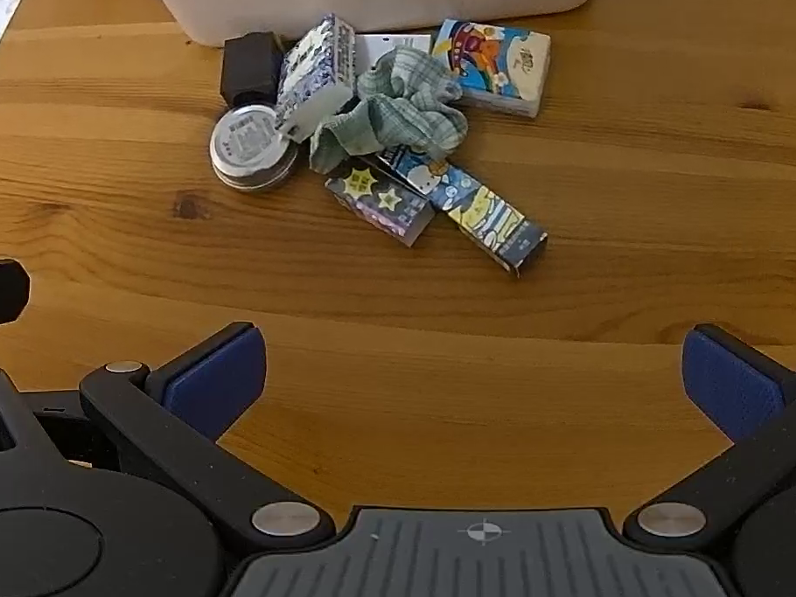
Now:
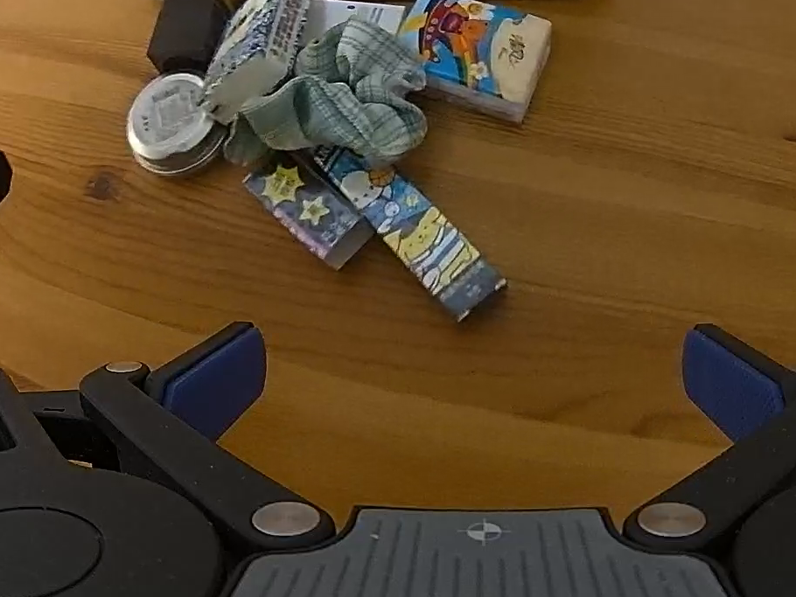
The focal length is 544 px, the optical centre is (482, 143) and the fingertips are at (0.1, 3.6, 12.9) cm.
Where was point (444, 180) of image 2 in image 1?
[485, 167]
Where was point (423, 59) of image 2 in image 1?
[455, 74]
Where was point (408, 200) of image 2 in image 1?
[462, 183]
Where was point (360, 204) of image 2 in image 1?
[425, 190]
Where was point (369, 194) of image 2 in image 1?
[431, 182]
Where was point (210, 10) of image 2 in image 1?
[270, 51]
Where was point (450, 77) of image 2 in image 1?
[478, 86]
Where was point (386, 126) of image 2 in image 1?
[440, 127]
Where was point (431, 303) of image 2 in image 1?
[489, 261]
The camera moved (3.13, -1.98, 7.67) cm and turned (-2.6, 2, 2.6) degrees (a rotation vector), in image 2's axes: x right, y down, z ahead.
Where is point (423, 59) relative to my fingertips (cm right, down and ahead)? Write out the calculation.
Same point in image 1: (455, 74)
Lens distortion: small
With the camera's turn undone = (455, 74) rotated by (2.6, -2, -2.6) degrees = (432, 50)
Parallax in x = 432 - 423 = 9 px, too small to triangulate
Depth ≈ 22.5 cm
Right of the camera = (x - centre x) * depth / focal length = (423 - 482) * 22.5 / 544 = -2.4 cm
Down from the camera = (y - centre y) * depth / focal length = (59 - 143) * 22.5 / 544 = -3.5 cm
Offset = (right, down, depth) - fingertips = (-2.4, -3.5, 22.5) - (0.1, 3.6, 12.9) = (-2.5, -7.1, 9.6) cm
Would the fingertips close on that exact spot? no
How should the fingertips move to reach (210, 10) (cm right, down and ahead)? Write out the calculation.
Same point in image 1: (270, 51)
Lens distortion: too large to triangulate
Depth ≈ 23.7 cm
Right of the camera ≈ -13.3 cm
Down from the camera ≈ -6.5 cm
Offset = (right, down, depth) - fingertips = (-13.3, -6.5, 23.7) - (0.1, 3.6, 12.9) = (-13.4, -10.1, 10.8) cm
Would the fingertips close on that exact spot? no
